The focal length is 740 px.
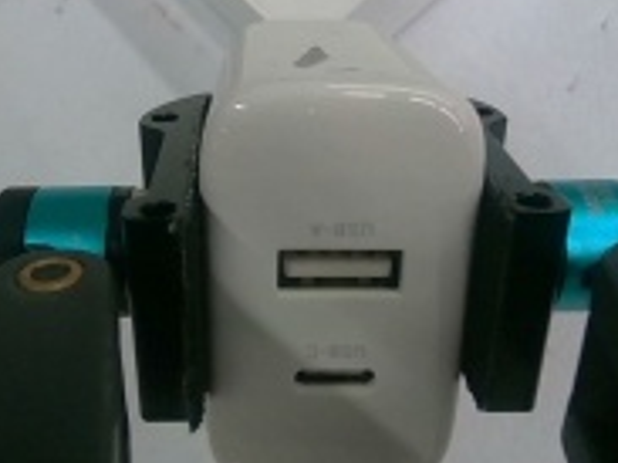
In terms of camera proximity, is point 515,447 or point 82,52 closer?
point 515,447

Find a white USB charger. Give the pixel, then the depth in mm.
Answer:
(339, 282), 93 mm

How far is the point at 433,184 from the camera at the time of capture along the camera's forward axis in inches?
3.50

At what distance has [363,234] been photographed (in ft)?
0.30

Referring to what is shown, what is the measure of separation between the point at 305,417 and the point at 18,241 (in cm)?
4.4

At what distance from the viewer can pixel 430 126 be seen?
8.6 cm

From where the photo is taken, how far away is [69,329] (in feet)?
0.22

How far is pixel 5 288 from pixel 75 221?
0.060ft

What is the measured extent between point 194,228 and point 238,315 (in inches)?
0.55

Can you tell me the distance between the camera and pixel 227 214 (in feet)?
0.29

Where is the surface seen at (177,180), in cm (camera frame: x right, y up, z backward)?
(-1.6, 0.6, -8.9)

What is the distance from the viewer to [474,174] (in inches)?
3.53

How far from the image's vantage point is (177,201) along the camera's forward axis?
84 millimetres

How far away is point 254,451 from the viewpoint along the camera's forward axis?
101mm

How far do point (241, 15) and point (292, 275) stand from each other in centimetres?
10.9

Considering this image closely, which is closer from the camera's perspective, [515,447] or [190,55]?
[515,447]

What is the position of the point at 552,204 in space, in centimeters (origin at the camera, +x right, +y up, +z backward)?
(2.8, 0.3, -8.7)
